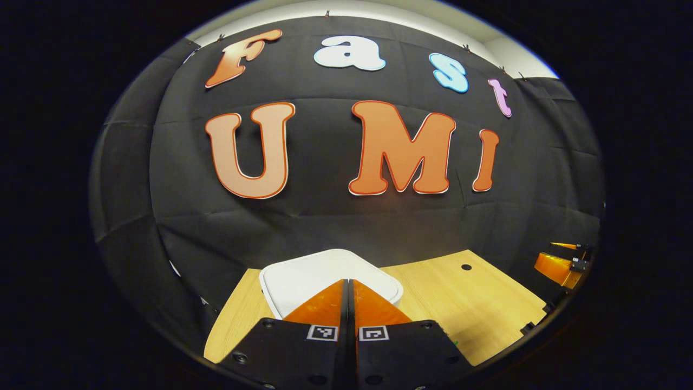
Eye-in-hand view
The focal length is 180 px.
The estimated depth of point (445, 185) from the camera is 0.59 m.
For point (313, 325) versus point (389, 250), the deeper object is point (389, 250).
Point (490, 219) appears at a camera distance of 0.74 m.
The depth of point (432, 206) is 0.62 m.
